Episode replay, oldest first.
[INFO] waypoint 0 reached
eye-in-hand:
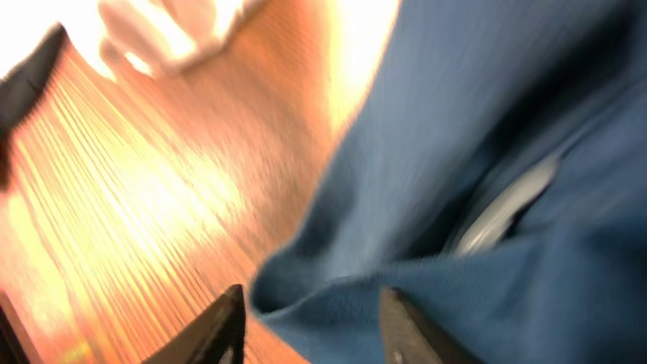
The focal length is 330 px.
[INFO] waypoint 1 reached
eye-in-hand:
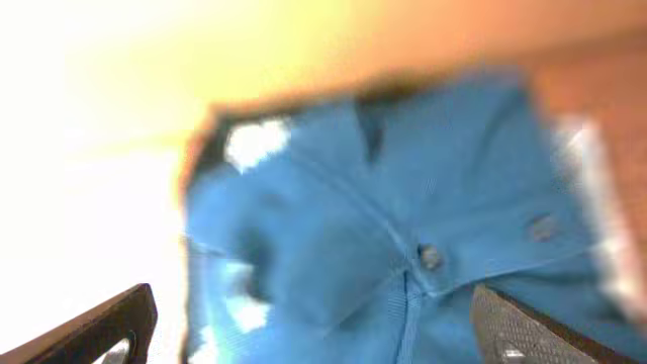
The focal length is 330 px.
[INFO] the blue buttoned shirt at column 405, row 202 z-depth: 0.207 m
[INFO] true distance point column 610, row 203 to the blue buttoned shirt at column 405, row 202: 0.175 m
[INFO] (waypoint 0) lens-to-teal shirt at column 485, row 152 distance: 0.133 m
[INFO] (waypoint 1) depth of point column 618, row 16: 0.293 m
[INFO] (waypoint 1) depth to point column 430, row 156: 0.203 m
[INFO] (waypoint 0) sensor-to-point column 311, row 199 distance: 0.168 m
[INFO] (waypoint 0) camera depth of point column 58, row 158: 0.262 m
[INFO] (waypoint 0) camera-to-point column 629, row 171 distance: 0.116 m
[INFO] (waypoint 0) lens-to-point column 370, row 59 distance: 0.153 m
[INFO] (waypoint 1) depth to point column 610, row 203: 0.251 m
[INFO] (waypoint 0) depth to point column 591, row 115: 0.121 m
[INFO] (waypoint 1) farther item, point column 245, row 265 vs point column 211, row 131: point column 211, row 131
